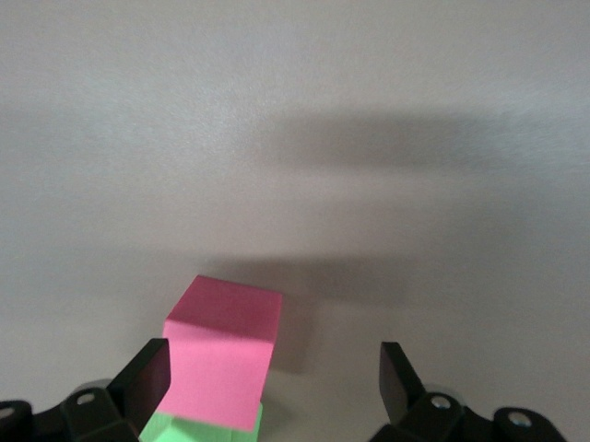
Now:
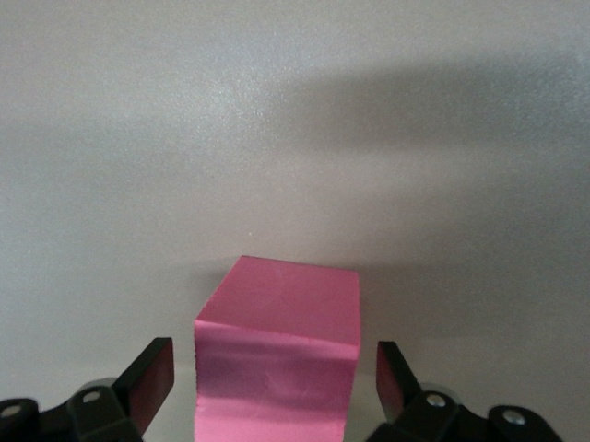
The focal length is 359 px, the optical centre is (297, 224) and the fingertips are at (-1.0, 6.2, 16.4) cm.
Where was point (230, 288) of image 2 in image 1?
[190, 298]
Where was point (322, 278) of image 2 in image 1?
[255, 296]
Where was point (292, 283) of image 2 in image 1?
[234, 298]
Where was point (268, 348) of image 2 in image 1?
[216, 344]
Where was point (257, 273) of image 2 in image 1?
[209, 289]
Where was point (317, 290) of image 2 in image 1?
[251, 304]
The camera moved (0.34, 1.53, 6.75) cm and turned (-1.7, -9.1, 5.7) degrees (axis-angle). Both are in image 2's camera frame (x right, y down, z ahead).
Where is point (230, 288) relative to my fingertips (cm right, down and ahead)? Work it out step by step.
In image 1: (190, 298)
Lens distortion: small
Without the rotation = (190, 298) rotated by (1.7, 9.1, -5.7) degrees = (257, 292)
Parallax in x = 257 - 230 = 27 px
Pixels from centre = 257 - 297 = -40 px
Depth = (focal length * move right - pixels from centre * move ahead) / parallax = (359 * 0.34 - (-40) * 6.75) / 27 = (122.06 - (-270)) / 27 = 392.06 / 27 = 14.5 cm
Right of the camera = (x - centre x) * depth / focal length = (230 - 297) * 14.5 / 359 = -2.7 cm
Down from the camera = (y - centre y) * depth / focal length = (288 - 224) * 14.5 / 359 = 2.6 cm
From the fingertips = (right, down, depth) - fingertips = (-2.7, 2.6, 14.5) - (-1.0, 6.2, 16.4) = (-1.7, -3.6, -1.9) cm
Is that point where the fingertips would close? no
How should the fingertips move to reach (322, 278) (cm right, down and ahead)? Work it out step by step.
In image 1: (255, 296)
Lens distortion: small
Without the rotation = (255, 296) rotated by (1.7, 9.1, -5.7) degrees = (319, 286)
Parallax in y = 286 - 278 = 8 px, too small to triangulate
Depth by eye ≈ 16.6 cm
Right of the camera = (x - centre x) * depth / focal length = (322 - 297) * 16.6 / 359 = 1.2 cm
Down from the camera = (y - centre y) * depth / focal length = (278 - 224) * 16.6 / 359 = 2.5 cm
From the fingertips = (right, down, depth) - fingertips = (1.2, 2.5, 16.6) - (-1.0, 6.2, 16.4) = (2.2, -3.7, 0.2) cm
Is that point where the fingertips would close? no
